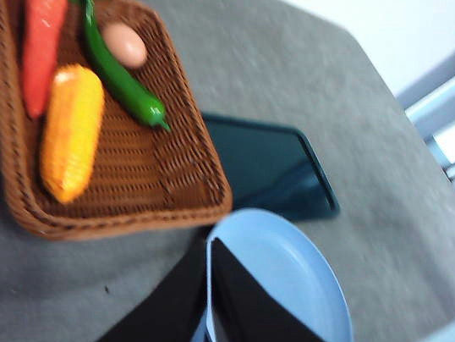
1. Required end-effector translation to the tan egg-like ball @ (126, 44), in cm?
Left by 9.5 centimeters / up by 3.7 centimeters / forward by 34.8 centimeters
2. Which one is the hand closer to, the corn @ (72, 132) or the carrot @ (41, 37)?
The corn
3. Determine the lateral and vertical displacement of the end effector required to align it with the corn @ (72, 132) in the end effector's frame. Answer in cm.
Left by 11.3 centimeters / down by 2.1 centimeters
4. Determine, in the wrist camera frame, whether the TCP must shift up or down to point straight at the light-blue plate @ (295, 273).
Down
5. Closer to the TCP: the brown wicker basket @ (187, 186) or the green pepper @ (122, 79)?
The brown wicker basket
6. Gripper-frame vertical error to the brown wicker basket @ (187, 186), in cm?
Down by 9.4 centimeters
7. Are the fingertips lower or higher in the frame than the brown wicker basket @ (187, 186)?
Lower
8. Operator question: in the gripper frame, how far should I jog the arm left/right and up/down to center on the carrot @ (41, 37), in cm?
Left by 15.7 centimeters / up by 4.9 centimeters
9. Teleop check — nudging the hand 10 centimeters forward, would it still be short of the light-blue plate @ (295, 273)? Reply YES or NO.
YES
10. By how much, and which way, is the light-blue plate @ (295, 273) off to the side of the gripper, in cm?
Right by 10.1 centimeters
